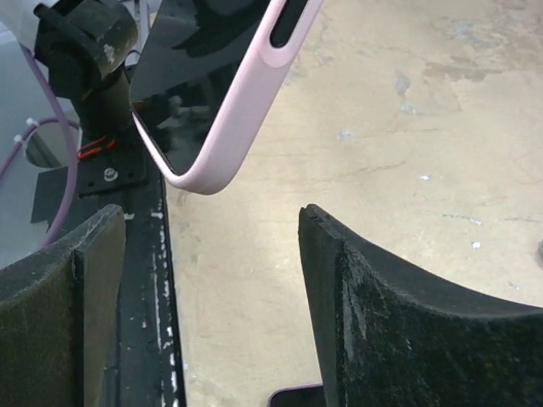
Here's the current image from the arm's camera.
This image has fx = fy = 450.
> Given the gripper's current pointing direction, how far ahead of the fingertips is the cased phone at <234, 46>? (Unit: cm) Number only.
0.6
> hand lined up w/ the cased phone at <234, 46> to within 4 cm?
no
